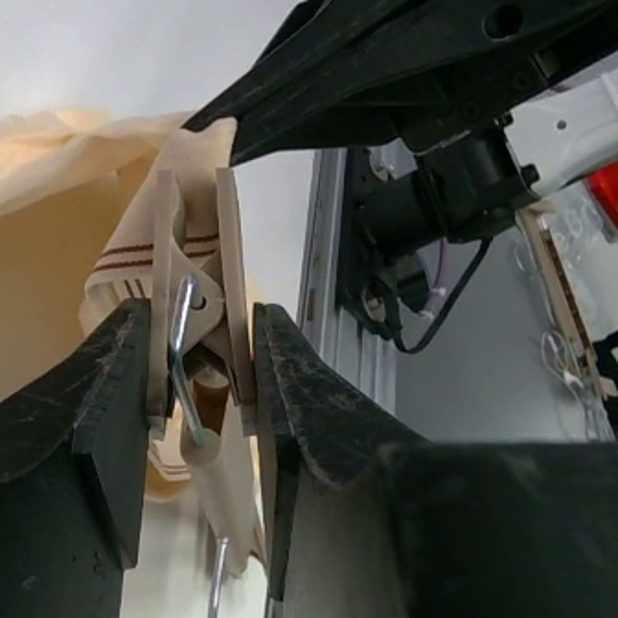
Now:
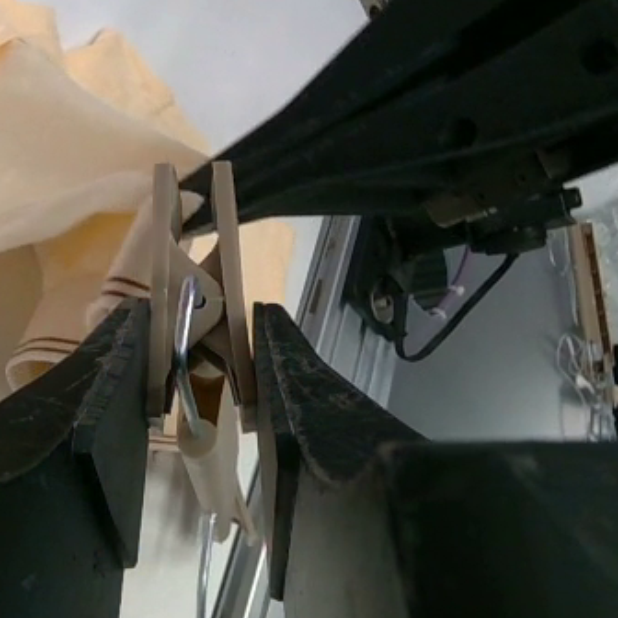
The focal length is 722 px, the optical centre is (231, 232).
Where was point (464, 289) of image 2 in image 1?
[445, 289]
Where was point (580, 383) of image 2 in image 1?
[568, 378]
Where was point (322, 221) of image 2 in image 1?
[306, 228]
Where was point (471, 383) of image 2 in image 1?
[468, 380]
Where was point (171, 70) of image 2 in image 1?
[151, 99]
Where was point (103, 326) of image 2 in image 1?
on the gripper
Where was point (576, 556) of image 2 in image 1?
on the gripper
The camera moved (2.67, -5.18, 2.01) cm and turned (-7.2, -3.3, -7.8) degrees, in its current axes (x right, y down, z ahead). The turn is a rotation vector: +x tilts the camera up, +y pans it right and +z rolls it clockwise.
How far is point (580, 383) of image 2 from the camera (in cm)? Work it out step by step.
In image 1: (568, 378)
Lens distortion: small
With the camera's turn undone = (568, 378) rotated by (7.2, 3.3, 7.8) degrees = (595, 336)
Disparity in y = 336 - 383 = -47 px
Pixels from centre = 336 - 232 = 104 px
Depth = (focal length * move down - pixels from centre * move ahead) / disparity = (722 * (-5.18) - 104 * 2.01) / (-47) = (-3739.96 - 209.04) / (-47) = -3949 / (-47) = 84.0 cm
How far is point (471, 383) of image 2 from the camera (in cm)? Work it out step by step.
In image 1: (468, 380)
Lens distortion: small
With the camera's turn undone = (468, 380) rotated by (7.2, 3.3, 7.8) degrees = (493, 323)
Disparity in y = 323 - 383 = -60 px
Pixels from centre = 323 - 232 = 91 px
Depth = (focal length * move down - pixels from centre * move ahead) / disparity = (722 * (-5.18) - 91 * 2.01) / (-60) = (-3739.96 - 182.91) / (-60) = -3922.87 / (-60) = 65.4 cm
